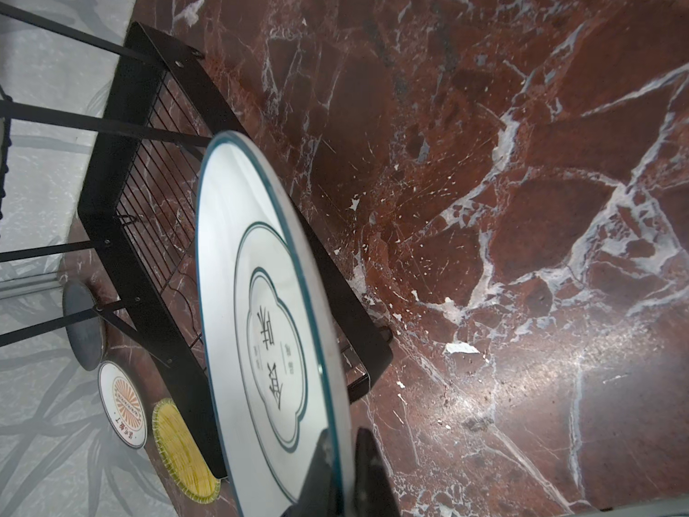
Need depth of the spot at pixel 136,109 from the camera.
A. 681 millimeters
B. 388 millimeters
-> B
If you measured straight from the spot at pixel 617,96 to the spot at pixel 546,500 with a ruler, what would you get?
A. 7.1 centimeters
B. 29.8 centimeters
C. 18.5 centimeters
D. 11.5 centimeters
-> B
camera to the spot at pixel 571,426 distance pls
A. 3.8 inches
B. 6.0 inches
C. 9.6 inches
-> C
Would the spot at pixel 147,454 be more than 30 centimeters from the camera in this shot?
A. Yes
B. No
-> A
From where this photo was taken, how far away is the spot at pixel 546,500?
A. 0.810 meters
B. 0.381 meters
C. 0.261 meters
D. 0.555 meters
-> C
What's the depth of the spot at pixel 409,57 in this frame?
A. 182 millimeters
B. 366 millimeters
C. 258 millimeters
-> C
